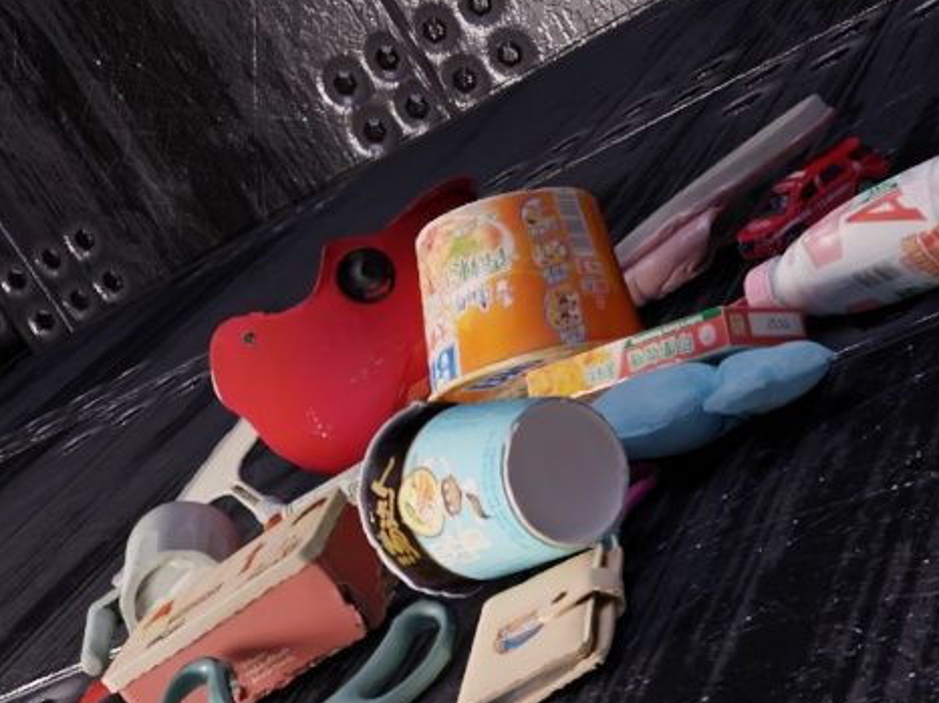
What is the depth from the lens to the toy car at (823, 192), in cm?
127.3
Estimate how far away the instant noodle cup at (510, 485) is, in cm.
96.6
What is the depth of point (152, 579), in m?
1.206
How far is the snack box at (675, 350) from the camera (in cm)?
109.9
